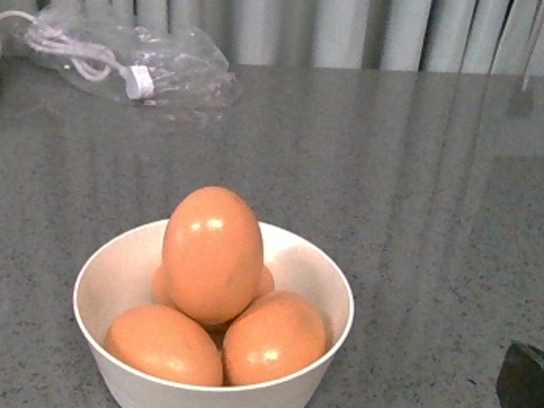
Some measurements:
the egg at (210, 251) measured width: 4.2 cm
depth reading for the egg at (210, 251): 24.9 cm
